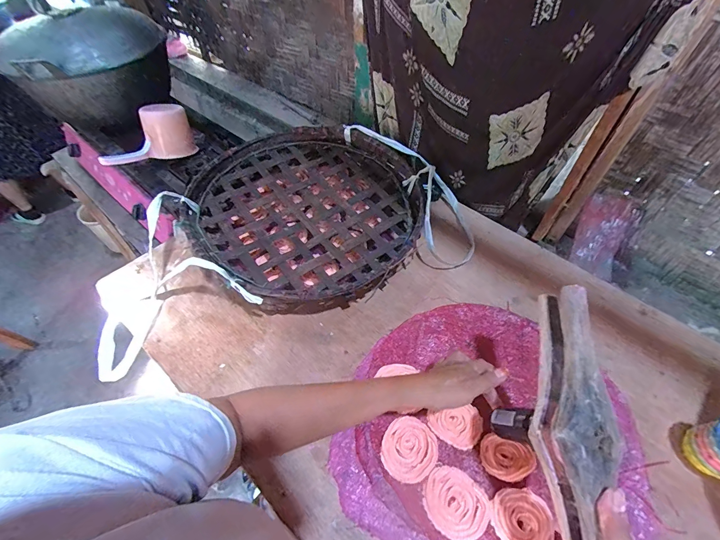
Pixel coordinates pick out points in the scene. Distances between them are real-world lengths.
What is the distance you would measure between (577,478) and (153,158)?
3.849ft

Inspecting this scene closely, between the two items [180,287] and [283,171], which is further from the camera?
[283,171]

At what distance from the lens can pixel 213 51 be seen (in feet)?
3.964

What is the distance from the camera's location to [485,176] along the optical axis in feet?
2.260

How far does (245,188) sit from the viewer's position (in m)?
0.710

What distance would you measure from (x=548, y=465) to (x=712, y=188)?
582mm

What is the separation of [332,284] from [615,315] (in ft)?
1.588

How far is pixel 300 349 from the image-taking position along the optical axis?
0.558 m

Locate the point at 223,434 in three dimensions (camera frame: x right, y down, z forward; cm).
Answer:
(-13.4, 16.1, 33.1)

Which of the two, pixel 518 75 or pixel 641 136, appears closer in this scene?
pixel 518 75

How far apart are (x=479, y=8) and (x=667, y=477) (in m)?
0.709

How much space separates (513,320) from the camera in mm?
574

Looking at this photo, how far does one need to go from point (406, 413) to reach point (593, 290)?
40.2 cm

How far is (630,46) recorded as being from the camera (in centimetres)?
42.4

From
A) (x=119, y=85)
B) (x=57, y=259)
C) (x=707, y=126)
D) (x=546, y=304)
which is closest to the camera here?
(x=546, y=304)

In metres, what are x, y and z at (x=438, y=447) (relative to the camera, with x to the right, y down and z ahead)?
(0.108, 0.244, 0.463)

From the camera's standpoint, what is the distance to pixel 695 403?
50.0 cm

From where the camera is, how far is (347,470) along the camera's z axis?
1.499 ft

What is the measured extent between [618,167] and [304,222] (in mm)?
616

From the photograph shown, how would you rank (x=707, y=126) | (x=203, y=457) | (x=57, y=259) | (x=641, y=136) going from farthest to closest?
(x=57, y=259)
(x=641, y=136)
(x=707, y=126)
(x=203, y=457)

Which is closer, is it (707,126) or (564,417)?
(564,417)

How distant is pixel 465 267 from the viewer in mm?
643

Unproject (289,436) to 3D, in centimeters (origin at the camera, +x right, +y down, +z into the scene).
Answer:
(-8.1, 19.1, 38.7)
